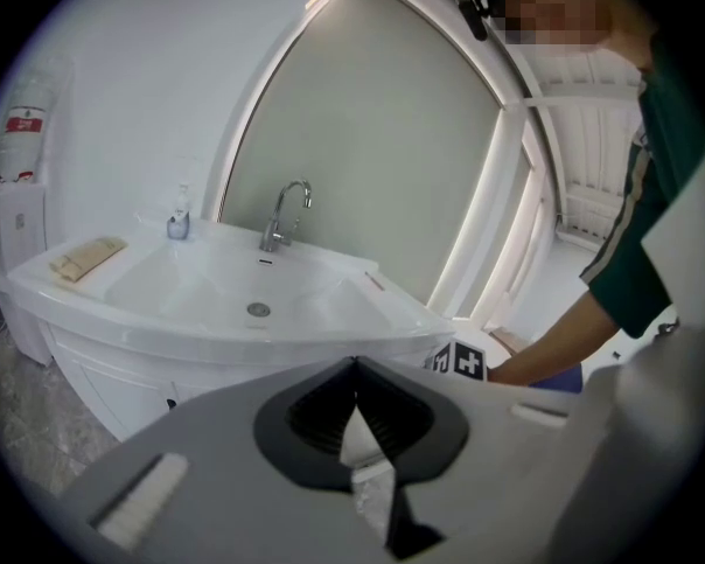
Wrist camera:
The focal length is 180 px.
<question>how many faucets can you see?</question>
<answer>just one</answer>
<question>please estimate depth for the chrome faucet seen at (272,232)
(in centimetres) Tell me briefly.</question>
<answer>53.3cm or so.</answer>
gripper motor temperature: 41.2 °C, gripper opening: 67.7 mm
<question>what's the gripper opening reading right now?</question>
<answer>67.7 mm</answer>
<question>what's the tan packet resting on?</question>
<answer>it's resting on the left side of the white sink counter.</answer>
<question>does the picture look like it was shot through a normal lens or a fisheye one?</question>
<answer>it looks like a fisheye lens, with curved lines and dark corners.</answer>
